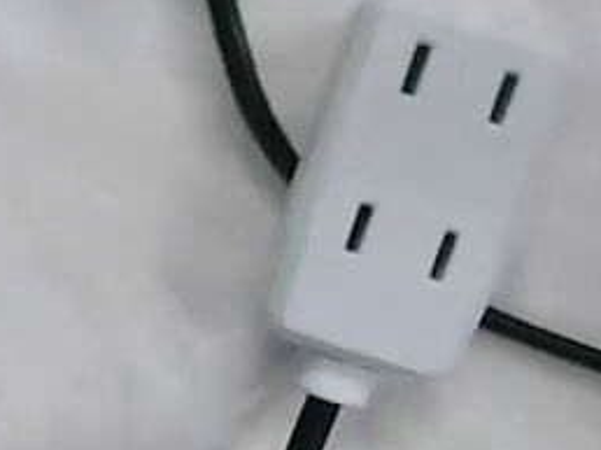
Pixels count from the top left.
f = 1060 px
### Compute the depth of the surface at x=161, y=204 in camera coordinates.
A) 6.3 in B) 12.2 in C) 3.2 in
A

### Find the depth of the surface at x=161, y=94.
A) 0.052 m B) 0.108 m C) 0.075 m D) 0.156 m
D

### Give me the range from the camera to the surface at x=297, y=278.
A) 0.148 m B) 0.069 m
A

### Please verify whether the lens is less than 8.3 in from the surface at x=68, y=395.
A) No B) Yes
B

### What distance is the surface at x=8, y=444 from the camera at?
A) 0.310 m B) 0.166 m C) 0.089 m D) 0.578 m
B

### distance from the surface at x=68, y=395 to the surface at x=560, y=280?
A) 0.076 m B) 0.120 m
A

